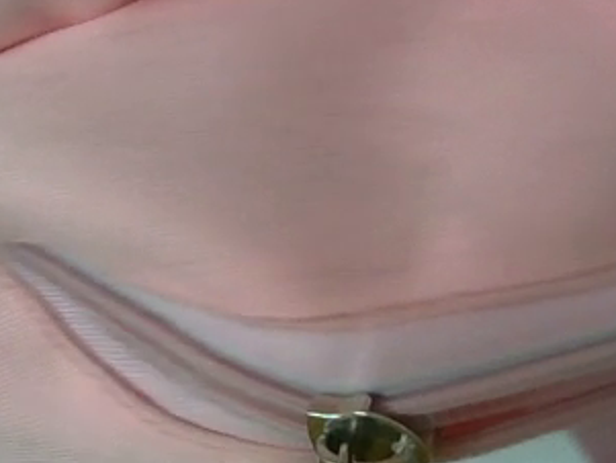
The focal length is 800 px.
Judging from the image, how far is the spot at (252, 328) from the spot at (377, 169) (mm)? No need to be exact. Answer: They're about 21 mm apart.
Could you estimate how far the spot at (510, 455) is from the camera (mm)? No need to be exact. Answer: It's about 219 mm away.
Depth to the spot at (377, 169), please. Report lengths in mm. No need to be exact. Answer: I'd say 83 mm.
Estimate the distance that separates the spot at (612, 50) and the spot at (389, 404). Report lengths in mm. No need to be exact. Answer: Close to 43 mm.
Say how far the spot at (293, 107) is from the spot at (510, 455). Report lengths in mm. No need to be exact. Answer: Just about 164 mm.
Checking: how far is the spot at (389, 404) from my camera right now (mm)? No need to be exact. Answer: 84 mm, roughly.
Camera-to-spot at (612, 50) range (mm)? No need to be exact. Answer: That's 81 mm.
